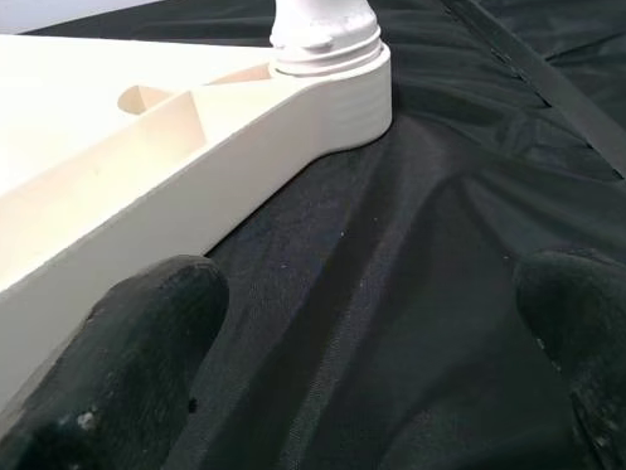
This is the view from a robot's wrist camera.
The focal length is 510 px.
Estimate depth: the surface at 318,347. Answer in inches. 5.7
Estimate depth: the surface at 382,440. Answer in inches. 4.8
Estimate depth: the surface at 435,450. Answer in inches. 4.6
